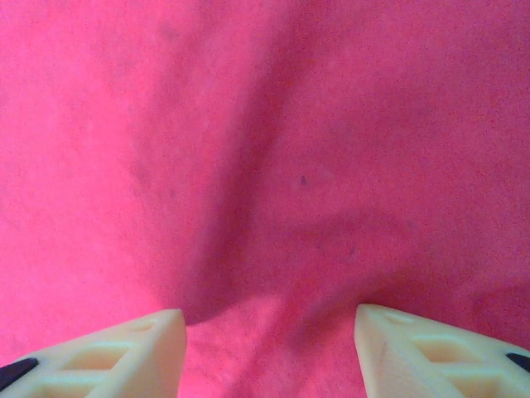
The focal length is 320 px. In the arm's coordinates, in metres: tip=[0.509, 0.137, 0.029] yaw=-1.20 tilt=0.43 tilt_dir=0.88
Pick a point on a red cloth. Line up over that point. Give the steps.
Red cloth: pixel (260, 167)
Where the gripper would land: (274, 311)
Error right in the image ≈ -0.004 m
Error up in the image ≈ 0.045 m
Image right, in the arm's axes = (cos(yaw), sin(yaw)) = (cos(-1.20), sin(-1.20)) = (0.362, -0.932)
Image up, in the arm's axes = (-sin(yaw), cos(yaw)) = (0.932, 0.362)
Move = error right × image right + error up × image up = -0.004 × (0.362, -0.932) + 0.045 × (0.932, 0.362) = (0.040, 0.020) m
New position = tip + move = (0.509, 0.137) + (0.040, 0.020) = (0.549, 0.157) m
Length of the move = √(0.040² + 0.020²) = 0.045 m
Already lined up (within 0.02 m)? 0.045 ≥ 0.02, so no
